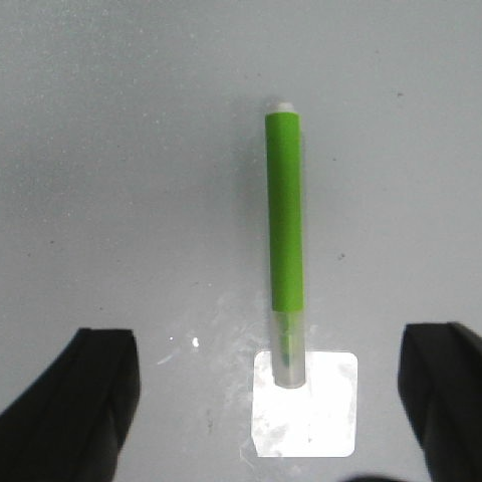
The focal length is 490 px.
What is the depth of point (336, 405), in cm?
24.4
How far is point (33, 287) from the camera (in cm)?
23.1
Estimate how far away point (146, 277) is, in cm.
23.5
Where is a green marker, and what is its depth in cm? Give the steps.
Pixel: (283, 143)
Edges: (282, 102), (289, 386)
Apparent span = sqrt((289 - 282)^2 + (386 - 102)^2) = 284 px
Actual span: about 13.8 cm
Depth = focal length * actual span / apparent span = 490 * 13.8 / 284 = 23.8 cm
